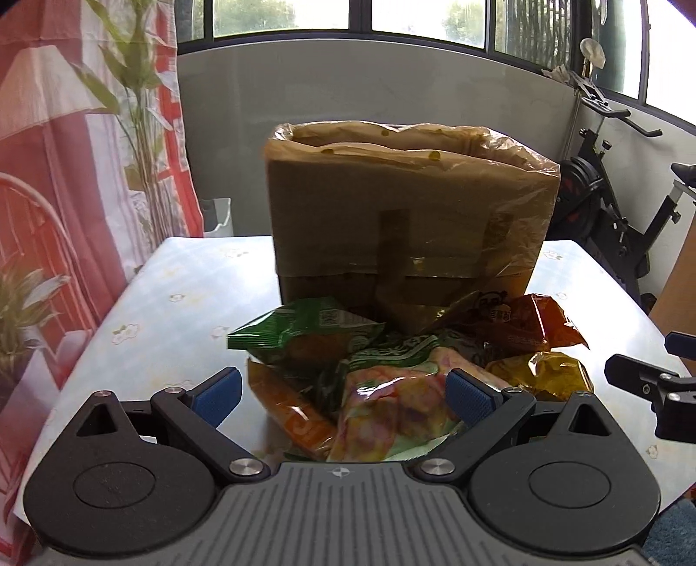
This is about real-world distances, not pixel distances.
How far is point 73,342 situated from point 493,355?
55.2 cm

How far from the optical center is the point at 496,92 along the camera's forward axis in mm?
1323

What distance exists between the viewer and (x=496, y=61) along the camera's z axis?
50.19 inches

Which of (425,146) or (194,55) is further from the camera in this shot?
(194,55)

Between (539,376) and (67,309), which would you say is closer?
(539,376)

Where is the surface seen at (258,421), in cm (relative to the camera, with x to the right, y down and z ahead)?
(-7.9, 12.0, 28.4)

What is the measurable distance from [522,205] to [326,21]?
60.10 inches

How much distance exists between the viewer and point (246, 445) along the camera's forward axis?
0.262 meters

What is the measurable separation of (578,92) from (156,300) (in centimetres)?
215.9

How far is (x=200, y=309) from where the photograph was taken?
41.4 cm

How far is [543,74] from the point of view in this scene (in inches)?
51.41

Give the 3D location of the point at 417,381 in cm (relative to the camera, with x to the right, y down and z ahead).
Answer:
(4.6, 5.2, 18.8)

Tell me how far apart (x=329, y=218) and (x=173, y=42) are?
72.8 cm

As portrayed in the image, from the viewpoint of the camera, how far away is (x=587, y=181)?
1.208 meters

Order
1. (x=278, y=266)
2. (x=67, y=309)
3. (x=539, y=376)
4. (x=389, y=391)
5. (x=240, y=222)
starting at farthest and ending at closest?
(x=240, y=222) > (x=67, y=309) > (x=278, y=266) > (x=539, y=376) > (x=389, y=391)

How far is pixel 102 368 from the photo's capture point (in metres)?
0.318

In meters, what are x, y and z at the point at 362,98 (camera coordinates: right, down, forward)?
(0.094, -0.895, 1.299)

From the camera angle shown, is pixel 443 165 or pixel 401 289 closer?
pixel 443 165

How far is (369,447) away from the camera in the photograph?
0.567 feet

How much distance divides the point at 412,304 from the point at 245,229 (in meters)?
1.433

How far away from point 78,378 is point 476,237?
49.3 centimetres

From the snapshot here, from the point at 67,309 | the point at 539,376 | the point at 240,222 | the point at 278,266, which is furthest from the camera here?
the point at 240,222

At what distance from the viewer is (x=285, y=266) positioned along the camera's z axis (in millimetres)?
311
